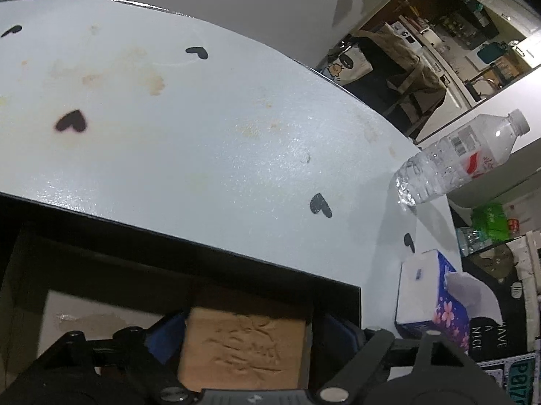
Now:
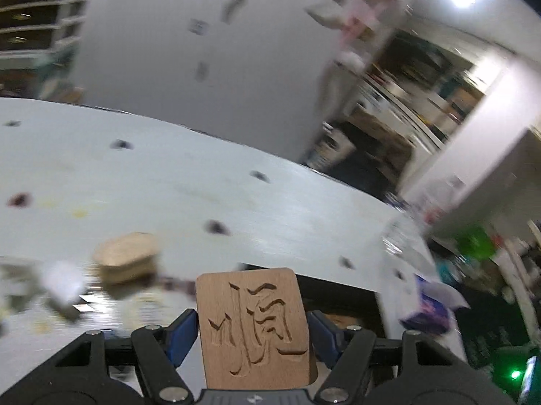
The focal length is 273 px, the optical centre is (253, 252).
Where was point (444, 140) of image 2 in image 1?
[479, 102]
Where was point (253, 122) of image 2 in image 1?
[251, 24]
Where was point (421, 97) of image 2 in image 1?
[459, 54]
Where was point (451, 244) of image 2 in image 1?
[466, 213]
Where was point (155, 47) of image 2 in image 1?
out of view
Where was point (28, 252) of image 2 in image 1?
out of view
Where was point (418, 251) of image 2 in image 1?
[441, 213]
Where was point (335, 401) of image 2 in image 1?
on the gripper
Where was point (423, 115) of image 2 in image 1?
[459, 71]
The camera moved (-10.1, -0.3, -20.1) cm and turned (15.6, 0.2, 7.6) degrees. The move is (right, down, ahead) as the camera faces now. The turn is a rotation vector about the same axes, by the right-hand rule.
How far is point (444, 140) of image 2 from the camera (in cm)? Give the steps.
Same point in image 1: (479, 102)
Lens distortion: too large to triangulate
Depth by eye ≈ 154.0 cm
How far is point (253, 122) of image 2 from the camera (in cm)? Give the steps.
Same point in image 1: (251, 24)
Lens distortion: too large to triangulate
Depth by eye ≈ 107.0 cm
